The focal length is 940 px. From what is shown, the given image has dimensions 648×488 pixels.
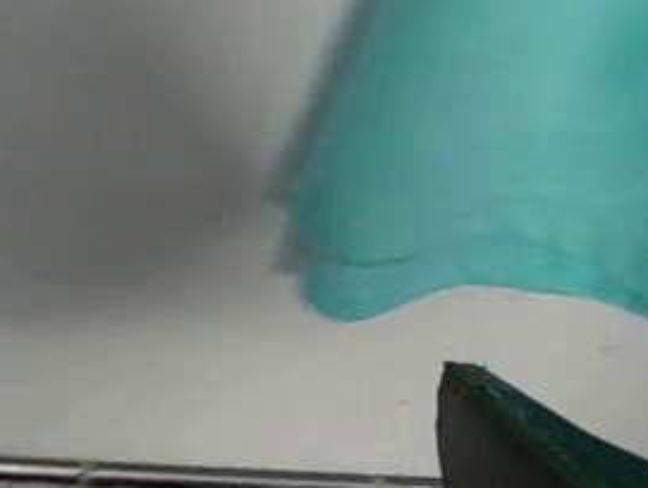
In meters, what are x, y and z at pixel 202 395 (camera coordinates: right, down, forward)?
(-0.032, 0.040, 0.245)

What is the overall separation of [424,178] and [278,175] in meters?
0.033

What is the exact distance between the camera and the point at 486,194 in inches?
8.60

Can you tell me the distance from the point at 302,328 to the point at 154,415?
4.7cm

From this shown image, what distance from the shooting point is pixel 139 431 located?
249mm

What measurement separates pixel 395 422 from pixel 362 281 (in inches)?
2.73

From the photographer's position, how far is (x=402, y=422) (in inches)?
11.00

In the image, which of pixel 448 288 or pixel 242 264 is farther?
pixel 448 288

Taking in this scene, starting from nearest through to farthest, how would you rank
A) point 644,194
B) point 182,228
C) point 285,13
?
point 285,13, point 182,228, point 644,194

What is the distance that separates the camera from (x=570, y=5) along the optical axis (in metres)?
0.188

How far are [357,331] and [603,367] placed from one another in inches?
3.35

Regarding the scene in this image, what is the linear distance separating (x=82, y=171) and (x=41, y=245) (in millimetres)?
21

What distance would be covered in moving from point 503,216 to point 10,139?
114 millimetres

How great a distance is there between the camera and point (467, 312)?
0.250 m

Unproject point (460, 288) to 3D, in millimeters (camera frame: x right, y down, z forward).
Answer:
(33, 11, 241)

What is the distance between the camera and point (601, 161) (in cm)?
22.1

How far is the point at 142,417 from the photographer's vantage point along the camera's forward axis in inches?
9.65

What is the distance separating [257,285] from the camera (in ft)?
0.722

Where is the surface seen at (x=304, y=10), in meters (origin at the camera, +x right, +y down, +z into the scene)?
(-0.004, -0.042, 0.172)

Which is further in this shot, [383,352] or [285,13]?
[383,352]

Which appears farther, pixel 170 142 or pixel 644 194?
pixel 644 194

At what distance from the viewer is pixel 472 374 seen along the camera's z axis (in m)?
0.137

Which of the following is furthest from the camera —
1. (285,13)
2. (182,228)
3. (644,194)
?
(644,194)
